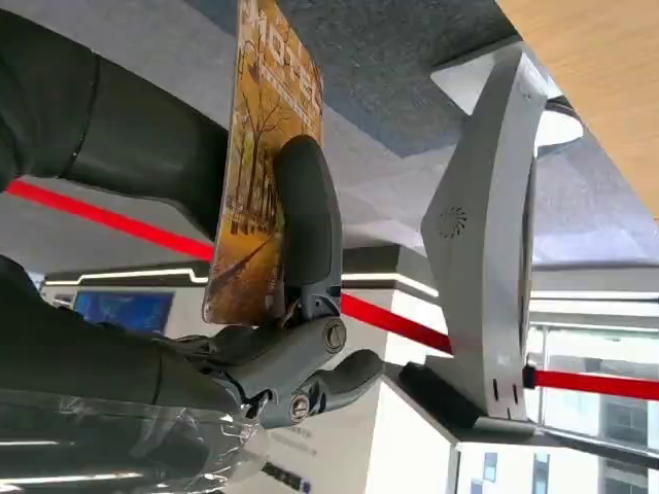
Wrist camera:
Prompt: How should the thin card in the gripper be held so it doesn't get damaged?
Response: Gently, without bending it

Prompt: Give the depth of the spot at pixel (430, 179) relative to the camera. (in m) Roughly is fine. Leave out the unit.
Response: 2.3

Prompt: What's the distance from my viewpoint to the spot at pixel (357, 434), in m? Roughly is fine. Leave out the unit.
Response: 3.2

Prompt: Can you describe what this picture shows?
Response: A dark robotic hand holds a thin card printed with an autumn tree scene, near a white device in an indoor space with large windows.

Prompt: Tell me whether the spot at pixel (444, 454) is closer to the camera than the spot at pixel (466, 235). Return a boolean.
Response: False

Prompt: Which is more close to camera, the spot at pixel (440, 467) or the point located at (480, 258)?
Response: point located at (480, 258)

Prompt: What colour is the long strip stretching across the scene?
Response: Red

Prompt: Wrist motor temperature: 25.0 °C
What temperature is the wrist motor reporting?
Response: The wrist motor is reporting 25.0 °C.

